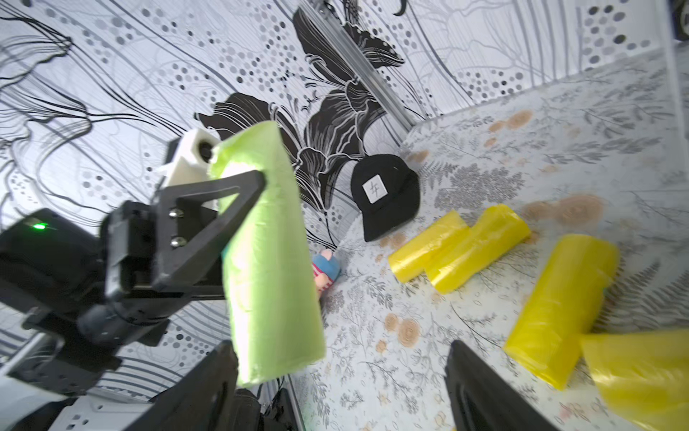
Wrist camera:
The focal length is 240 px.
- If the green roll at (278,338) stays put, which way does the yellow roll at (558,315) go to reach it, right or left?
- Left
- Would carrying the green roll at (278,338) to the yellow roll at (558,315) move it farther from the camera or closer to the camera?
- Farther
